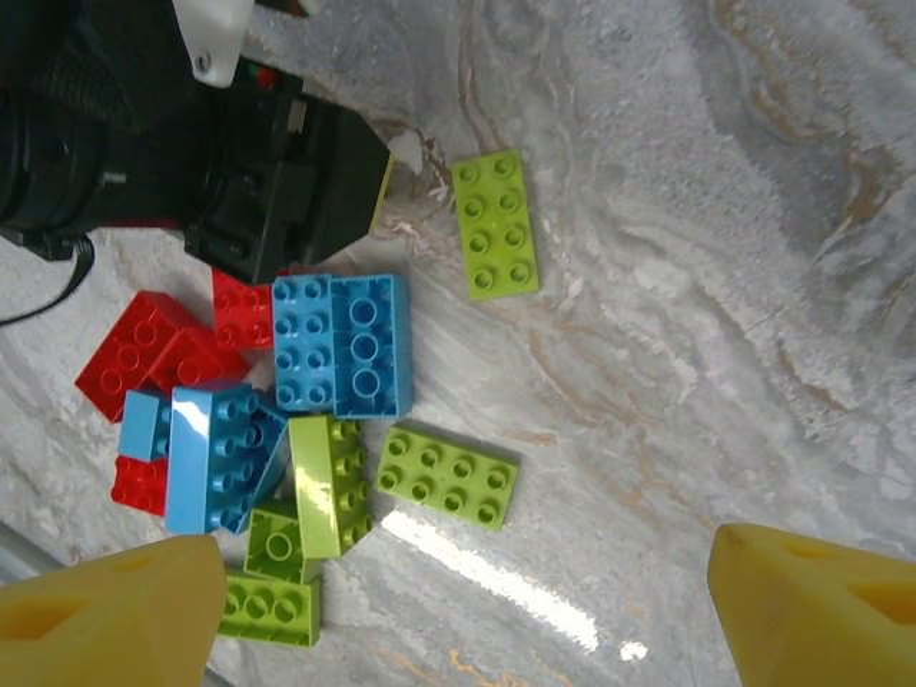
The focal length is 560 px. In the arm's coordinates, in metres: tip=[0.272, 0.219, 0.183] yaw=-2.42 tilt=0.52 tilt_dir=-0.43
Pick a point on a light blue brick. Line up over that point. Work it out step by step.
Light blue brick: at (148, 408)
Going straight down, the gripper lands at: (547, 431)
Offset right in the picture ≈ -0.188 m
Offset up in the picture ≈ 0.014 m
Picture right, in the arm's axes = (cos(yaw), sin(yaw)) = (cos(-2.42), sin(-2.42)) = (-0.751, -0.661)
Picture up, in the arm's axes = (-sin(yaw), cos(yaw)) = (0.661, -0.751)
Move = offset right × picture right + offset up × picture up = -0.188 × (-0.751, -0.661) + 0.014 × (0.661, -0.751) = (0.150, 0.114) m
Target = tip + move = (0.272, 0.219) + (0.150, 0.114) = (0.422, 0.333) m
Distance to move = √(0.150² + 0.114²) = 0.188 m
Lined up before the move (within 0.02 m)? 0.188 ≥ 0.02, so no
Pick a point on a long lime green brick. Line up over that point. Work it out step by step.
Long lime green brick: at (491, 196)
Going straight down, the gripper lands at: (547, 431)
Offset right in the picture ≈ -0.020 m
Offset up in the picture ≈ 0.107 m
Picture right, in the arm's axes = (cos(yaw), sin(yaw)) = (cos(-2.42), sin(-2.42)) = (-0.751, -0.661)
Picture up, in the arm's axes = (-sin(yaw), cos(yaw)) = (0.661, -0.751)
Move = offset right × picture right + offset up × picture up = -0.020 × (-0.751, -0.661) + 0.107 × (0.661, -0.751) = (0.086, -0.067) m
Target = tip + move = (0.272, 0.219) + (0.086, -0.067) = (0.358, 0.152) m
Distance to move = √(0.086² + (-0.067)²) = 0.109 m
Lined up before the move (within 0.02 m)? 0.109 ≥ 0.02, so no
